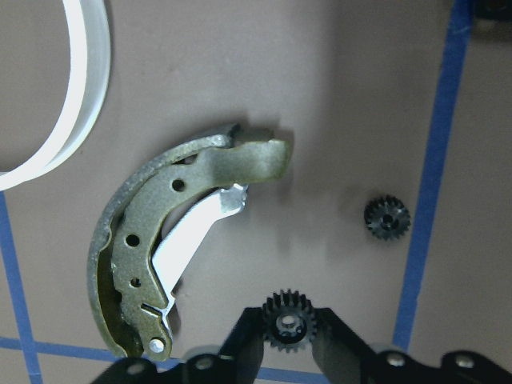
Prompt: Let's figure out how wide the small black bearing gear located at (289, 312) is. I need it in cm. Answer in JSON.
Response: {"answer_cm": 2.0}

